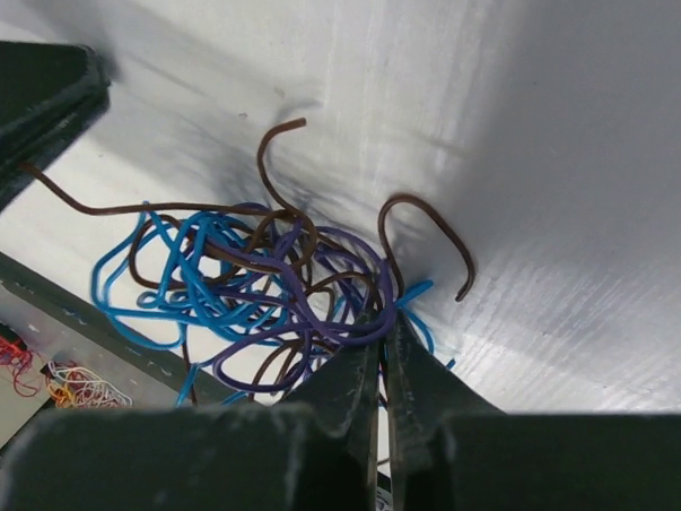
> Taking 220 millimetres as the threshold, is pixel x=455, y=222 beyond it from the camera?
nope
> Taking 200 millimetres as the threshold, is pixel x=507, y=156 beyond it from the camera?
nope
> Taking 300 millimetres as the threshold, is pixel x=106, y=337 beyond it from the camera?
yep
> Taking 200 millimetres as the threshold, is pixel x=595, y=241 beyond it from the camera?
nope
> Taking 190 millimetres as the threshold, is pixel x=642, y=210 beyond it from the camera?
nope
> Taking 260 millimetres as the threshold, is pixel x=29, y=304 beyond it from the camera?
yep
